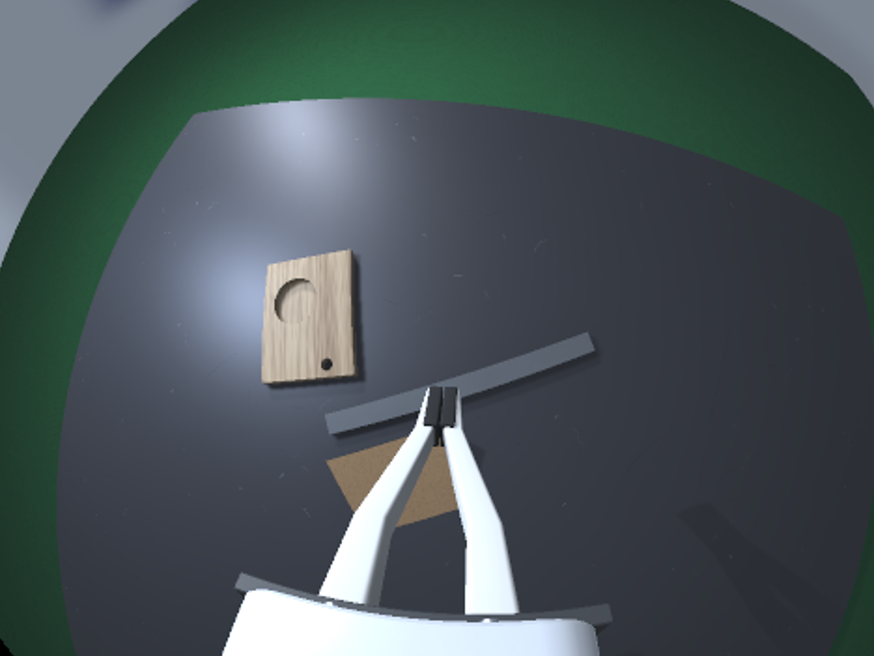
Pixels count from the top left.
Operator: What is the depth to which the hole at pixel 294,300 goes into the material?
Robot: roughly 0.3 inches
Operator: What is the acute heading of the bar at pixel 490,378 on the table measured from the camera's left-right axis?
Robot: roughly 16 degrees
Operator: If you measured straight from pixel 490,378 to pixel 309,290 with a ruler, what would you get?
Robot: roughly 7.3 inches
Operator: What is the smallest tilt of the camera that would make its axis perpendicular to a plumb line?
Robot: roughly 73 degrees
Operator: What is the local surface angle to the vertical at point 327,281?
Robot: roughly 90 degrees
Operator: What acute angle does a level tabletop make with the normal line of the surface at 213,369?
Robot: roughly 90 degrees
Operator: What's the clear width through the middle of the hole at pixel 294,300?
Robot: roughly 1.8 inches
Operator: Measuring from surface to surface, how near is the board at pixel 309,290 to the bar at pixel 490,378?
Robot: roughly 1.0 inches
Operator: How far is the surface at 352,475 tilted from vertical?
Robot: roughly 67 degrees
